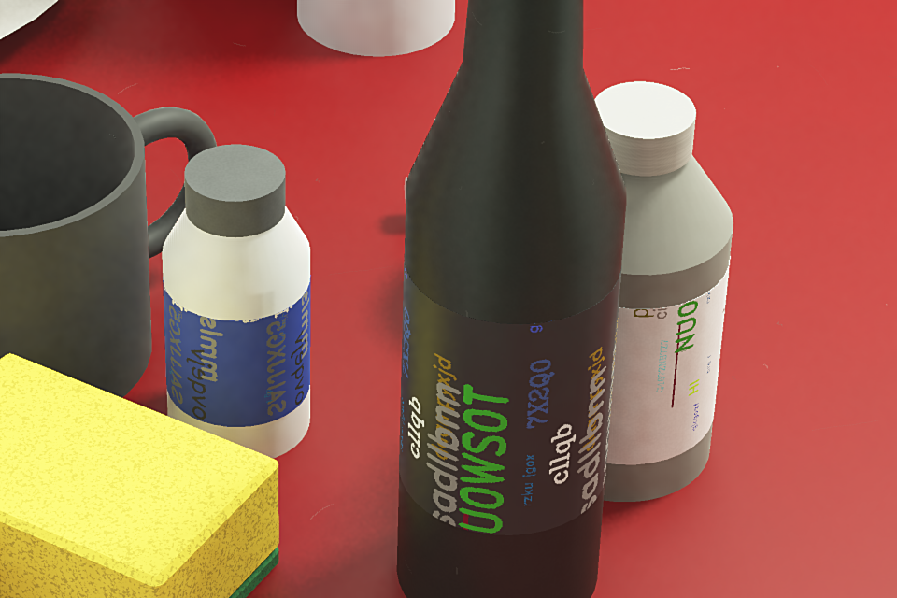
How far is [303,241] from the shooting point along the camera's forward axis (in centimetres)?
92.3

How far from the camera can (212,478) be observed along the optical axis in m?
0.88

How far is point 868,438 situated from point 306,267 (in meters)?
0.19

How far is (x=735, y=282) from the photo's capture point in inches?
40.56

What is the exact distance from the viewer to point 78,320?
93.8 centimetres

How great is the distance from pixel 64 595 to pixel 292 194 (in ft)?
0.78

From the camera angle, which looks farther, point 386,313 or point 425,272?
point 386,313

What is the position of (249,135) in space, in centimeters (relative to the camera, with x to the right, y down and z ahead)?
(-7.1, -5.8, 109.3)

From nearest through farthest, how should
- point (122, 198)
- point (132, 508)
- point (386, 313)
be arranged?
point (132, 508), point (122, 198), point (386, 313)

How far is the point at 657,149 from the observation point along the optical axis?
87.7 cm

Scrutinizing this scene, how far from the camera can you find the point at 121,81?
44.04 inches

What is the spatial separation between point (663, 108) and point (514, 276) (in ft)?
0.34

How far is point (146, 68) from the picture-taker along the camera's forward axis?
3.695 ft

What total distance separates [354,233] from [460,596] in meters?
0.20

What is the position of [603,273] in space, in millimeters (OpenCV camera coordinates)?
(42, -7, 822)

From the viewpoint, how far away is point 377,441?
3.142 feet

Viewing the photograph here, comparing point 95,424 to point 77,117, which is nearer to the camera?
point 95,424

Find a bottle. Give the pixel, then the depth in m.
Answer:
[238, 304], 0.909 m
